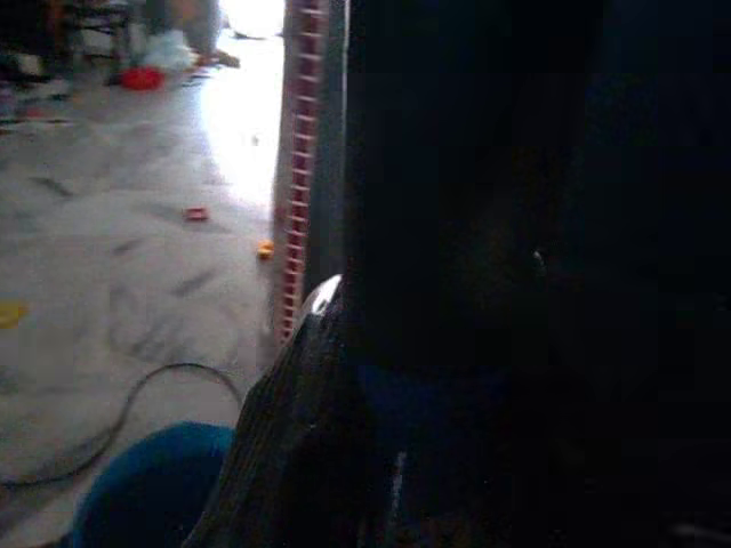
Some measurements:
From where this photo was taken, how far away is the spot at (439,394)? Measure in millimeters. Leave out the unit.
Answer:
63
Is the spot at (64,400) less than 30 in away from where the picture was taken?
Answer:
no
